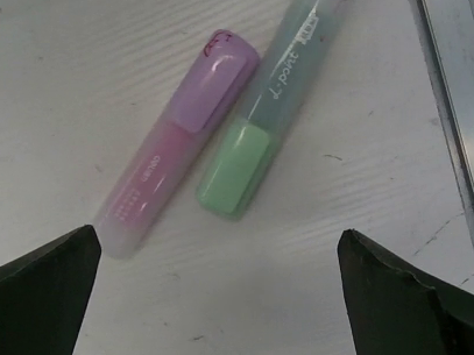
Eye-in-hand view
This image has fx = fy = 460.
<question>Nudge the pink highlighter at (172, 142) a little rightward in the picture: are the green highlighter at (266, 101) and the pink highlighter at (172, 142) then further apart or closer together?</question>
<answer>closer together</answer>
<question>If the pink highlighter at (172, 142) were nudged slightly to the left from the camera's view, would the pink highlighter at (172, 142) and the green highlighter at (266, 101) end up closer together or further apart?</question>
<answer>further apart</answer>
